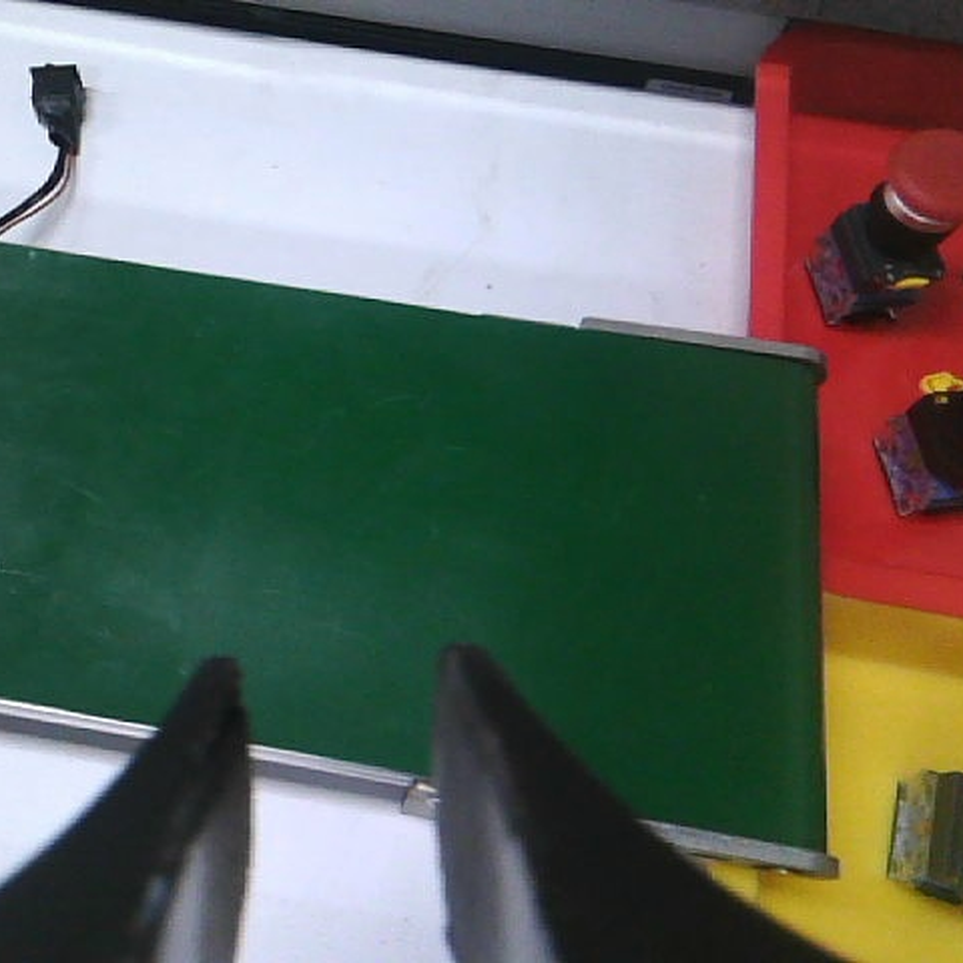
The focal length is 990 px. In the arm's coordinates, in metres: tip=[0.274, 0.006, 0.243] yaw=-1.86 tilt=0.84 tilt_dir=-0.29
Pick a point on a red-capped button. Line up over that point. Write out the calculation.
Red-capped button: pixel (903, 211)
Going straight down, the gripper lands at: (368, 884)
Error right in the picture ~ 0.189 m
Error up in the picture ~ 0.203 m
Picture right, in the arm's axes = (cos(yaw), sin(yaw)) = (cos(-1.86), sin(-1.86)) = (-0.285, -0.958)
Picture up, in the arm's axes = (-sin(yaw), cos(yaw)) = (0.958, -0.285)
Move = error right * picture right + error up * picture up = 0.189 * (-0.285, -0.958) + 0.203 * (0.958, -0.285) = (0.141, -0.239) m
Goal = tip + move = (0.274, 0.006) + (0.141, -0.239) = (0.415, -0.233) m
Length of the move = sqrt(0.141**2 + (-0.239)**2) = 0.277 m
Already lined up (within 0.02 m)? 0.277 >= 0.02, so no
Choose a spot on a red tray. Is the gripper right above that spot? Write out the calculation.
Red tray: pixel (795, 324)
Going straight down, the gripper lands at: (368, 884)
Error right in the picture ~ 0.176 m
Error up in the picture ~ 0.202 m
Picture right, in the arm's axes = (cos(yaw), sin(yaw)) = (cos(-1.86), sin(-1.86)) = (-0.285, -0.958)
Picture up, in the arm's axes = (-sin(yaw), cos(yaw)) = (0.958, -0.285)
Move = error right * picture right + error up * picture up = 0.176 * (-0.285, -0.958) + 0.202 * (0.958, -0.285) = (0.143, -0.226) m
Goal = tip + move = (0.274, 0.006) + (0.143, -0.226) = (0.417, -0.220) m
Length of the move = sqrt(0.143**2 + (-0.226)**2) = 0.267 m
Lined up (within 0.02 m)? 0.267 >= 0.02, so no
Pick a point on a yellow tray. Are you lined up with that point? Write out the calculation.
Yellow tray: pixel (885, 745)
Going straight down, the gripper lands at: (368, 884)
Error right in the picture ~ 0.174 m
Error up in the picture ~ 0.040 m
Picture right, in the arm's axes = (cos(yaw), sin(yaw)) = (cos(-1.86), sin(-1.86)) = (-0.285, -0.958)
Picture up, in the arm's axes = (-sin(yaw), cos(yaw)) = (0.958, -0.285)
Move = error right * picture right + error up * picture up = 0.174 * (-0.285, -0.958) + 0.040 * (0.958, -0.285) = (-0.011, -0.178) m
Goal = tip + move = (0.274, 0.006) + (-0.011, -0.178) = (0.263, -0.172) m
Length of the move = sqrt((-0.011)**2 + (-0.178)**2) = 0.178 m
Lined up (within 0.02 m)? 0.178 >= 0.02, so no
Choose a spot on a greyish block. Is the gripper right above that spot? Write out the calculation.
Greyish block: pixel (943, 839)
Going straight down, the gripper lands at: (368, 884)
Error right in the picture ~ 0.170 m
Error up in the picture ~ 0.008 m
Picture right, in the arm's axes = (cos(yaw), sin(yaw)) = (cos(-1.86), sin(-1.86)) = (-0.285, -0.958)
Picture up, in the arm's axes = (-sin(yaw), cos(yaw)) = (0.958, -0.285)
Move = error right * picture right + error up * picture up = 0.170 * (-0.285, -0.958) + 0.008 * (0.958, -0.285) = (-0.041, -0.165) m
Goal = tip + move = (0.274, 0.006) + (-0.041, -0.165) = (0.233, -0.159) m
Length of the move = sqrt((-0.041)**2 + (-0.165)**2) = 0.170 m
Lined up (within 0.02 m)? 0.170 >= 0.02, so no
